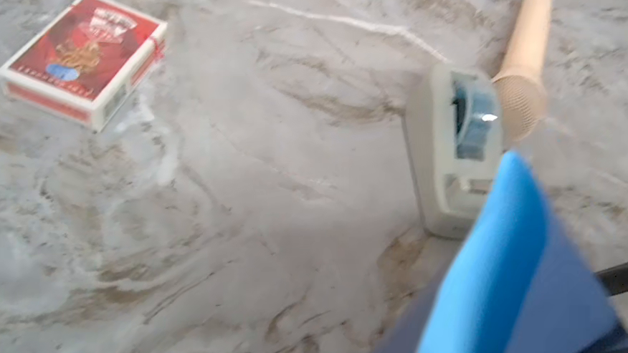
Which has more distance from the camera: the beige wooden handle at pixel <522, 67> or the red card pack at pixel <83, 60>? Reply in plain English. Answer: Comparing the red card pack at pixel <83, 60> with the beige wooden handle at pixel <522, 67>, the object at greater depth is the beige wooden handle.
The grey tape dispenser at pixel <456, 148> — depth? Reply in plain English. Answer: Relative to the camera, the grey tape dispenser at pixel <456, 148> sits at a depth of 329 mm.
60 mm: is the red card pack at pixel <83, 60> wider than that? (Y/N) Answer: Y.
